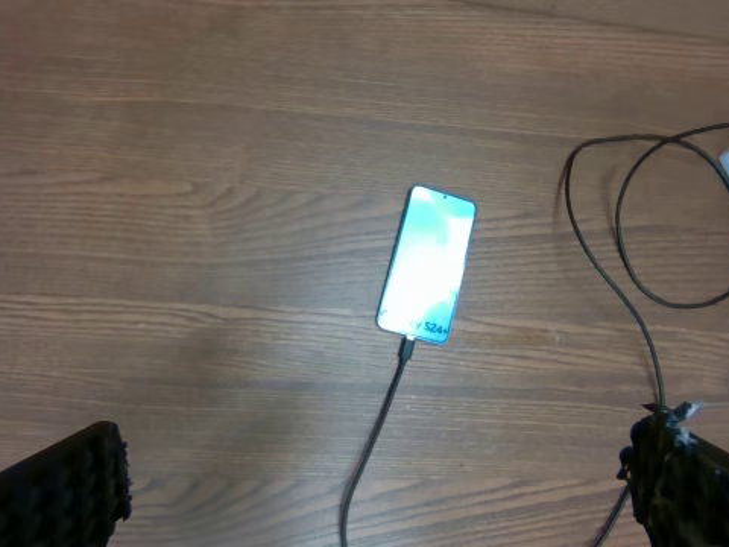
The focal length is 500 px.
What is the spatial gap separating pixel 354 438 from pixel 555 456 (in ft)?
0.69

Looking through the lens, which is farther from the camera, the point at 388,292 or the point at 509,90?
the point at 509,90

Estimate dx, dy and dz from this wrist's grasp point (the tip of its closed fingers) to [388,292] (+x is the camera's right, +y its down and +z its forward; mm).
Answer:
(25, -15, 408)

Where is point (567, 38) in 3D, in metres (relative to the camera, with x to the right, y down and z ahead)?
(0.248, -0.288, 0.601)

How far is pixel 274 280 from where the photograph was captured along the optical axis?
49.5cm

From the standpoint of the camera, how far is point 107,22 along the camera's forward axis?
516 mm

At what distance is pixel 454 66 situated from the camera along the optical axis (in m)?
0.57

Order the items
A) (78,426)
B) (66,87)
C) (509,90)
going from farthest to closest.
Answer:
(509,90) > (66,87) > (78,426)

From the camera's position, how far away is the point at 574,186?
56.7cm

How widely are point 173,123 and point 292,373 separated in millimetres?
283

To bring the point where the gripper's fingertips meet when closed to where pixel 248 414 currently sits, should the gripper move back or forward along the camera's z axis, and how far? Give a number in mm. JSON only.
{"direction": "forward", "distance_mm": 375}

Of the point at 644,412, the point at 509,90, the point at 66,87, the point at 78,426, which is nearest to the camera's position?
the point at 78,426

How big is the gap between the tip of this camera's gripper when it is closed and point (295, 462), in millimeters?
406

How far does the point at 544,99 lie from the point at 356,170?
247 millimetres

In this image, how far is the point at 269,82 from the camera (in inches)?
20.95

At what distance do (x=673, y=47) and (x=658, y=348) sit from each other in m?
0.39

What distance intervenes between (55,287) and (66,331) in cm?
4.3

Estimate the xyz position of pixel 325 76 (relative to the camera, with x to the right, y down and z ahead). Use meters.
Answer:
(-0.043, -0.217, 0.544)

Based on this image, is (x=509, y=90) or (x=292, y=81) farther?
(x=509, y=90)

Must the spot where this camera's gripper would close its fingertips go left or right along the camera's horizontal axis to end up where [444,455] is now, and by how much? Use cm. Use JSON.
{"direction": "right", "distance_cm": 8.1}

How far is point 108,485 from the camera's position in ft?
0.29

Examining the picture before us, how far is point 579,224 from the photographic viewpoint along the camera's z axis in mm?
559

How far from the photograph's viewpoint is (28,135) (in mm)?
483

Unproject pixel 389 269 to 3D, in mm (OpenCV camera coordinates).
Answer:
(26, -4, 510)

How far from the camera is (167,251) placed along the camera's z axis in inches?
19.06

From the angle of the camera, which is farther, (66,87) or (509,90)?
(509,90)

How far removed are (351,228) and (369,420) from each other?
19.4cm
